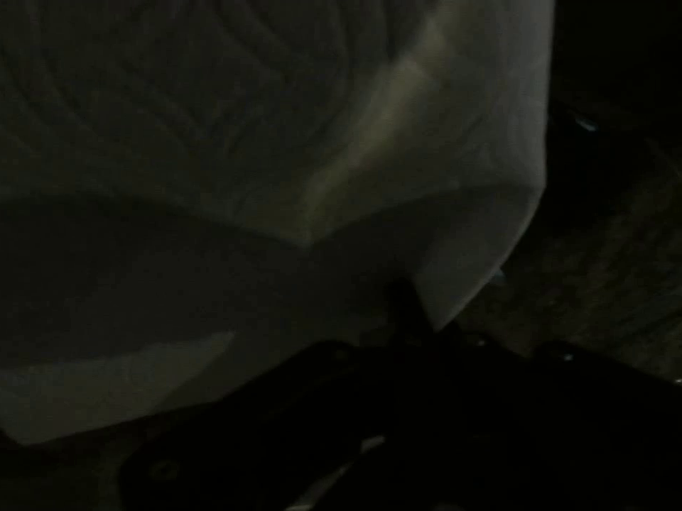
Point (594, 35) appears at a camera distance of 4 in.
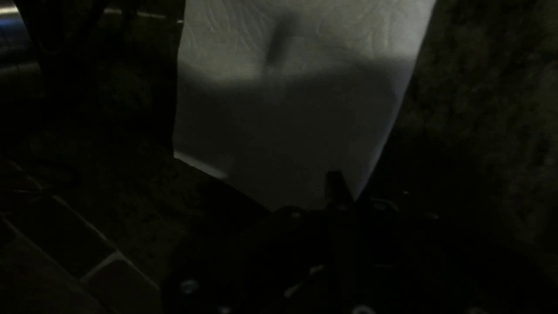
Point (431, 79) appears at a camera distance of 6 in.
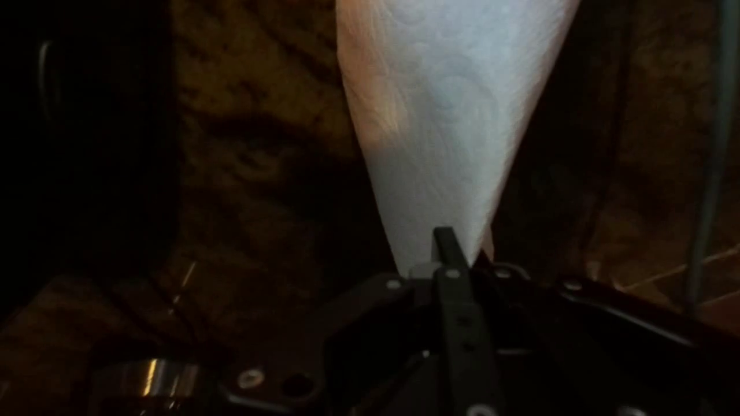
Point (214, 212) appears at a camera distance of 14 in.
